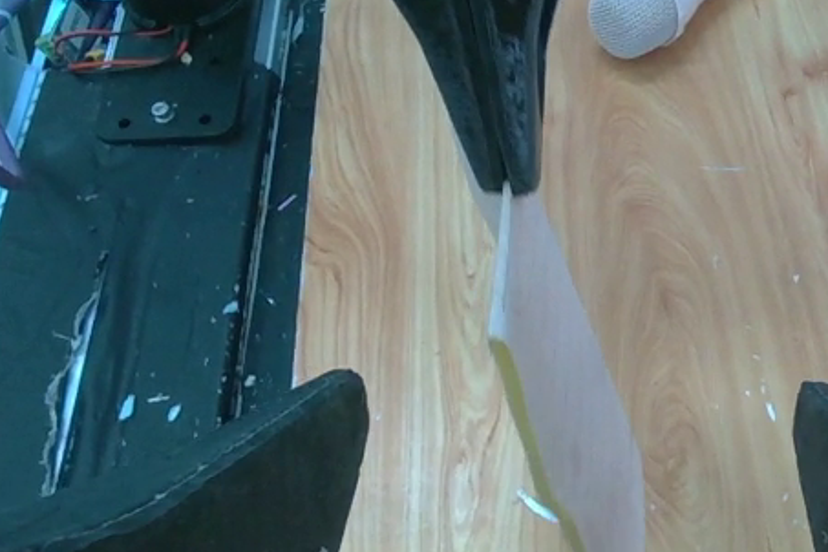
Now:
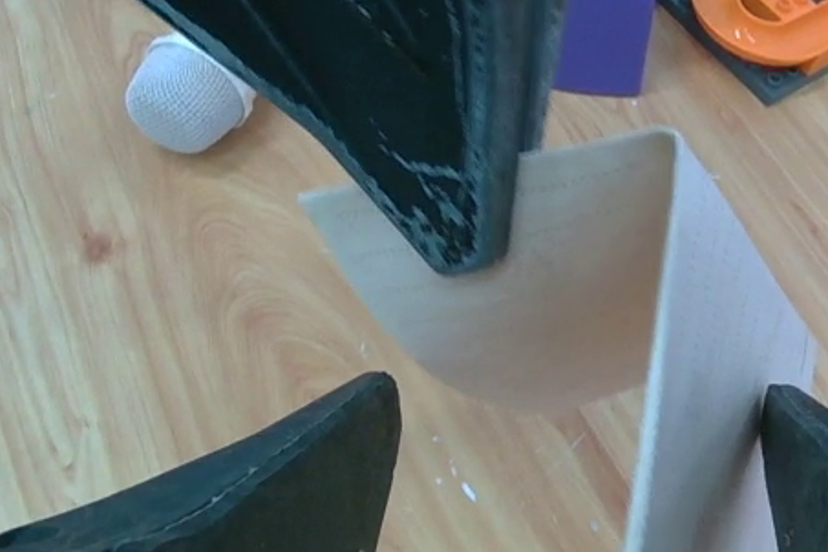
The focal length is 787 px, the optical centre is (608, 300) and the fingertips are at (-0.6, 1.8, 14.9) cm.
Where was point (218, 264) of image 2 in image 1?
[618, 154]
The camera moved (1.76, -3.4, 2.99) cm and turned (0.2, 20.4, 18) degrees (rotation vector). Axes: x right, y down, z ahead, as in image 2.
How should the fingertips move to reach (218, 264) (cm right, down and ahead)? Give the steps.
Match in image 1: (618, 154)
Lens distortion: small
Corrected for the turn = (618, 154) rotated by (-0.2, -20.4, -18) degrees = (281, 197)
Disparity in y = 197 - 264 = -67 px
Pixels from centre = 197 - 300 = -103 px
Depth = (focal length · move down - pixels from centre · move ahead) / disparity = (787 · (-3.4) - (-103) · 2.99) / (-67) = (-2675.8 - (-307.97)) / (-67) = -2367.83 / (-67) = 35.3 cm
Right of the camera ≈ -17.6 cm
Down from the camera ≈ -1.7 cm
From the fingertips = (right, down, depth) - fingertips = (-17.6, -1.7, 35.3) - (-0.6, 1.8, 14.9) = (-17.0, -3.5, 20.4) cm
Is that point where the fingertips would close? no
